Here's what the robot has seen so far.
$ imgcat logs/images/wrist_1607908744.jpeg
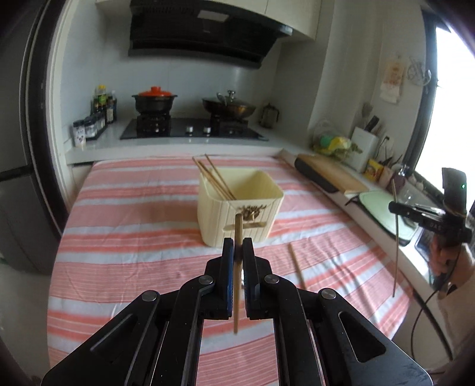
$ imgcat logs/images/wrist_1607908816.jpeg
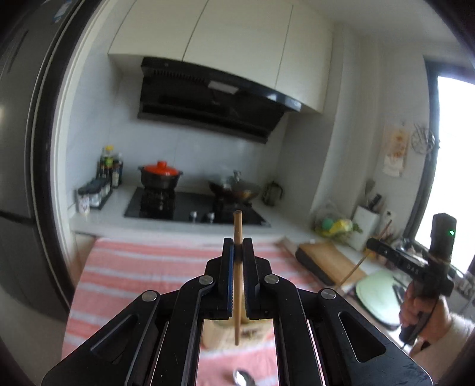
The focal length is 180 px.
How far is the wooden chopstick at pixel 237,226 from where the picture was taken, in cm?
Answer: 14.7 cm
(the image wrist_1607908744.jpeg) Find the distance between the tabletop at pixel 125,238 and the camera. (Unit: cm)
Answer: 33.8 cm
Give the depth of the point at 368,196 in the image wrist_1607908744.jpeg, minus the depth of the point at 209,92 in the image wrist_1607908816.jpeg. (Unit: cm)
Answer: -29.5 cm
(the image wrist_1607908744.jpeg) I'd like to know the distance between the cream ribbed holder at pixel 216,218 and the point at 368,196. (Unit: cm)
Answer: 62.9 cm
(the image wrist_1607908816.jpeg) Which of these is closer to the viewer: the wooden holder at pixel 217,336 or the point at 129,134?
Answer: the wooden holder at pixel 217,336
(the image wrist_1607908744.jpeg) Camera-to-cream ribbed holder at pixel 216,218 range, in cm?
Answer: 33.6 cm
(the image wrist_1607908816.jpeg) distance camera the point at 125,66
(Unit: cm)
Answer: 66.9 cm
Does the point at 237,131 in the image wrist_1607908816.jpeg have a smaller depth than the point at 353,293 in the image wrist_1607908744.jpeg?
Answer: no
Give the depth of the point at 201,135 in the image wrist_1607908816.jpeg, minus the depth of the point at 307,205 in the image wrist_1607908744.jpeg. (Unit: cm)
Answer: 56.8 cm
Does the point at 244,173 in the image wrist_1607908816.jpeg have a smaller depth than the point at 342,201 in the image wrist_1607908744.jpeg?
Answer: no
